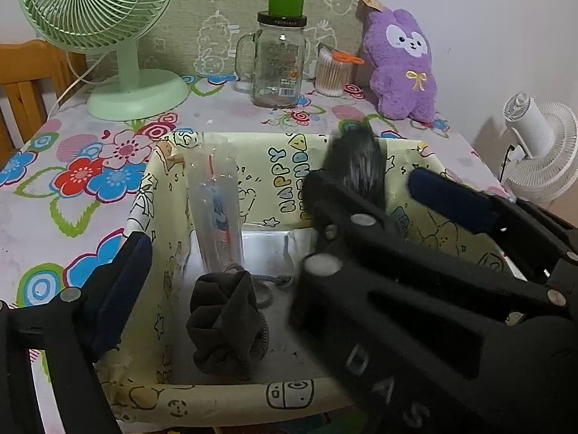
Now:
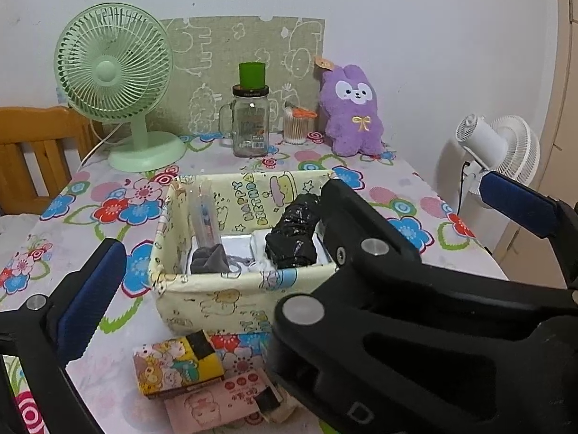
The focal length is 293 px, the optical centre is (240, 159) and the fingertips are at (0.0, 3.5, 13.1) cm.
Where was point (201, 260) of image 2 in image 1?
[211, 287]
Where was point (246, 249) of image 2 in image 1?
[279, 258]
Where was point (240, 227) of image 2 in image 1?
[271, 222]
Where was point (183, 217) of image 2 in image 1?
[178, 203]
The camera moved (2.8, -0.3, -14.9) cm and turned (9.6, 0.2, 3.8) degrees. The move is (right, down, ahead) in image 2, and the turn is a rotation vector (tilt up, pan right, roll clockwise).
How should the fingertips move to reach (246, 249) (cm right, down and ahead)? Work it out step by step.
In image 1: (279, 258)
Lens distortion: small
Corrected for the turn = (279, 258) rotated by (-9.6, -0.2, -3.8) degrees = (289, 313)
Parallax in y = 313 − 249 = 64 px
Pixels from centre = 313 − 159 = 154 px
Depth = (focal length × move down − pixels from centre × move ahead) ÷ parallax = (293 × (-0.3) − 154 × (-14.9)) ÷ 64 = (-87.9 − (-2294.6)) ÷ 64 = 2206.7 ÷ 64 = 34.5 cm
Right of the camera ≈ 0.7 cm
Down from the camera ≈ 11.0 cm
From the fingertips = (right, down, depth) − fingertips = (0.7, 11.0, 34.5) − (0.0, 3.5, 13.1) = (0.7, 7.5, 21.4) cm
Would the fingertips close on that exact spot? no
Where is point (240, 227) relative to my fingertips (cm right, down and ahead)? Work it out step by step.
In image 1: (271, 222)
Lens distortion: small
Corrected for the turn = (271, 222) rotated by (-9.6, -0.2, -3.8) degrees = (278, 273)
Parallax in y = 273 − 227 = 46 px
Pixels from centre = 273 − 159 = 114 px
Depth = (focal length × move down − pixels from centre × move ahead) ÷ parallax = (293 × (-0.3) − 114 × (-14.9)) ÷ 46 = (-87.9 − (-1698.6)) ÷ 46 = 1610.7 ÷ 46 = 35.0 cm
Right of the camera ≈ 0.0 cm
Down from the camera ≈ 8.3 cm
From the fingertips = (right, down, depth) − fingertips = (0.0, 8.3, 35.0) − (0.0, 3.5, 13.1) = (0.0, 4.8, 21.9) cm
Would the fingertips close on that exact spot? no
